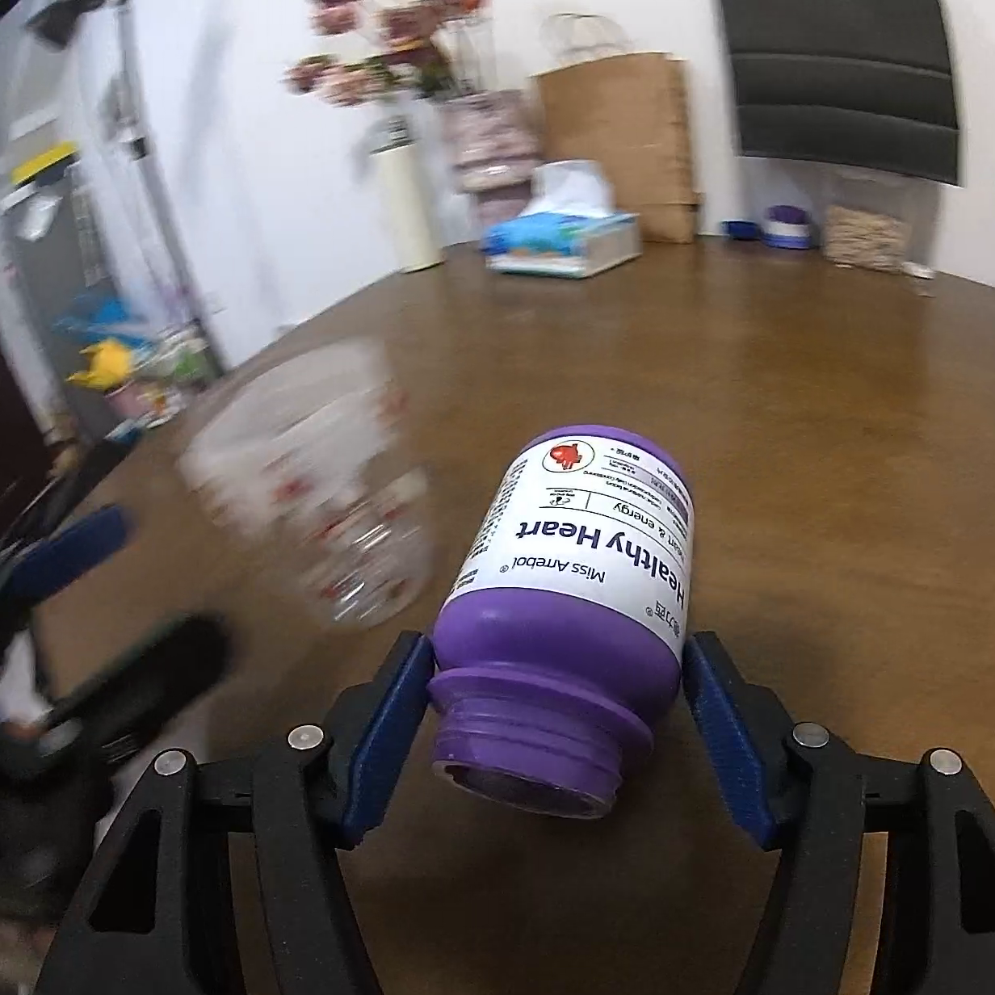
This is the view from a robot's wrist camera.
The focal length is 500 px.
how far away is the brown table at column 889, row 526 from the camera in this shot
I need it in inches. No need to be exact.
7 inches.

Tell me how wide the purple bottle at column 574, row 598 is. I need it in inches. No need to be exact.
2 inches.

